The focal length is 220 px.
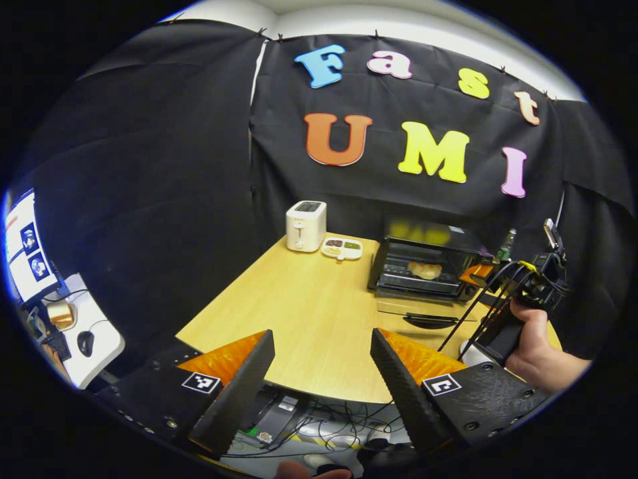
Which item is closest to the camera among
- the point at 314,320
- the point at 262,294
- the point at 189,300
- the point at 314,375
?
the point at 314,375

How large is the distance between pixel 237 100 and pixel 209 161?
0.379 metres

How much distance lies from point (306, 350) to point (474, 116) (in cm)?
134.2

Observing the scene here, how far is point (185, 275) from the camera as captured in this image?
0.720m

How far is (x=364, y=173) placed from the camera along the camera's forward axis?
98.5 cm

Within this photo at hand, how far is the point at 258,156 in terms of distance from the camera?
39.05 inches

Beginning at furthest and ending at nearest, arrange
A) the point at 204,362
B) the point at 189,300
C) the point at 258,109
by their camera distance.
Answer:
1. the point at 258,109
2. the point at 189,300
3. the point at 204,362

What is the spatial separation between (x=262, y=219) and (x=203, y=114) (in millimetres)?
717

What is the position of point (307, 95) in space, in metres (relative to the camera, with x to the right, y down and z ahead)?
(-0.072, -0.834, 0.848)

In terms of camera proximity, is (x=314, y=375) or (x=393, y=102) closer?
(x=314, y=375)

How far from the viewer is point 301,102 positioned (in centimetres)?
86.8

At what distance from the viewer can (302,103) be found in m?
0.871

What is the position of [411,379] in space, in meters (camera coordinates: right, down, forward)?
(0.043, 0.075, 0.072)

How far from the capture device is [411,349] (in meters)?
0.103

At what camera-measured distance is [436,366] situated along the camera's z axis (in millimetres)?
79

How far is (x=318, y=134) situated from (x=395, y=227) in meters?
0.692

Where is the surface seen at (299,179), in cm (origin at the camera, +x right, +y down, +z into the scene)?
(-10.1, -34.2, 103.6)

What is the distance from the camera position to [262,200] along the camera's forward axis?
3.683ft

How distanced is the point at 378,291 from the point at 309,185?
0.694 m

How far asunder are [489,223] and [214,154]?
138.2 cm

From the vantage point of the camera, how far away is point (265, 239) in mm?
1209

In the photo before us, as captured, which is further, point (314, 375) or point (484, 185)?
point (484, 185)

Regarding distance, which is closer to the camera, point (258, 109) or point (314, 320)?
point (314, 320)
